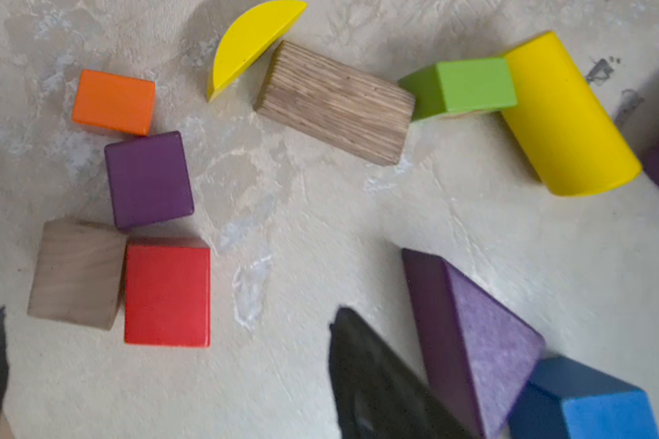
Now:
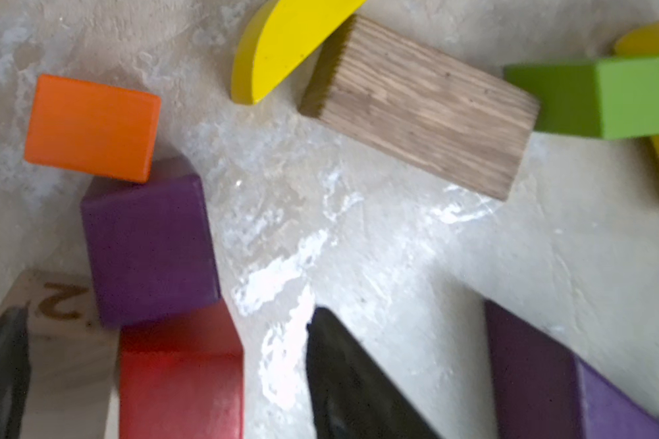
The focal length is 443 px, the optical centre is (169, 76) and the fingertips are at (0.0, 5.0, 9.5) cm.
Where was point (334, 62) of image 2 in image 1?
[271, 70]
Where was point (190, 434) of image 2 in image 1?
[174, 297]
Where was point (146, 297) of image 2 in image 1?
[145, 207]
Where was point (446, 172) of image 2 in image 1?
[352, 143]
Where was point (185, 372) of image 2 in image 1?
[170, 258]
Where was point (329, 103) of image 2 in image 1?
[268, 96]
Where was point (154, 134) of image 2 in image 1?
[152, 108]
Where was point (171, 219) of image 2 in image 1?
[163, 156]
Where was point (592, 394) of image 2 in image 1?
[466, 295]
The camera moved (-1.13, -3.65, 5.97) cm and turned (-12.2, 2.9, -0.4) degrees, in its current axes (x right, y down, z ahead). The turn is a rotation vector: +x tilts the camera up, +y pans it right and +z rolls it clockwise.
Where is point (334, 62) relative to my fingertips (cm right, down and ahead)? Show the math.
Same point in image 1: (271, 70)
Lens distortion: small
Corrected for the turn = (271, 70) rotated by (12.2, -2.9, 0.4) degrees = (250, -25)
Shift in y = -25 - 62 = -87 px
Pixels from centre = -25 - 76 = -101 px
Depth = (focal length * move down - pixels from centre * move ahead) / shift = (443 * (-3.65) - (-101) * 5.97) / (-87) = (-1616.95 - (-602.97)) / (-87) = -1013.98 / (-87) = 11.7 cm
Right of the camera = (x - centre x) * depth / focal length = (334 - 169) * 11.7 / 443 = 4.4 cm
Down from the camera = (y - centre y) * depth / focal length = (62 - 76) * 11.7 / 443 = -0.4 cm
From the fingertips = (right, down, depth) - fingertips = (4.4, -0.4, 11.7) - (0.0, 5.0, 9.5) = (4.4, -5.4, 2.2) cm
Between the fingers? no
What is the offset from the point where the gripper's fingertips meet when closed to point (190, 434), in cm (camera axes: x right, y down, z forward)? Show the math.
Same point in image 1: (174, 297)
Lens distortion: small
Corrected for the turn = (174, 297) rotated by (12.2, -2.9, 0.4) degrees = (151, 189)
Shift in y = 189 - 434 = -245 px
Pixels from centre = 189 - 76 = 113 px
Depth = (focal length * move down - pixels from centre * move ahead) / shift = (443 * (-3.65) - 113 * 5.97) / (-245) = (-1616.95 - 674.61) / (-245) = -2291.56 / (-245) = 9.4 cm
Right of the camera ≈ 0.5 cm
Down from the camera ≈ 7.1 cm
From the fingertips = (right, down, depth) - fingertips = (0.5, 7.1, 9.4) - (0.0, 5.0, 9.5) = (0.5, 2.1, -0.1) cm
Between the fingers? no
